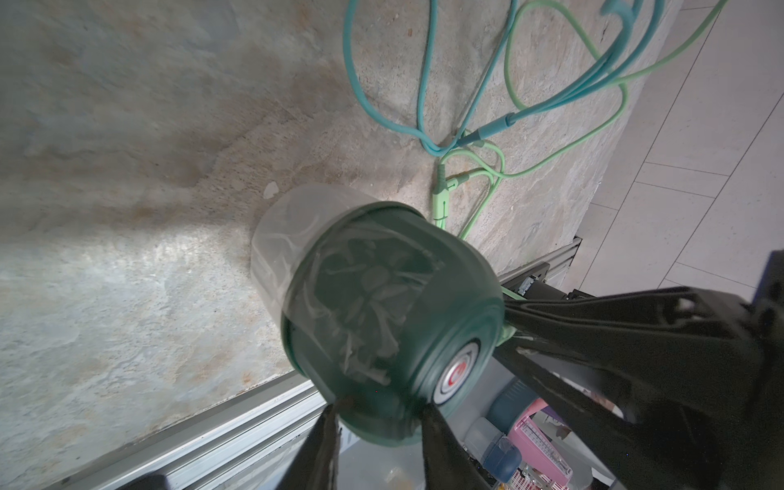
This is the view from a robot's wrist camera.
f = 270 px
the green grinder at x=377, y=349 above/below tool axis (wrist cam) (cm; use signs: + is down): -2.8
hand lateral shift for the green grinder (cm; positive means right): -0.1
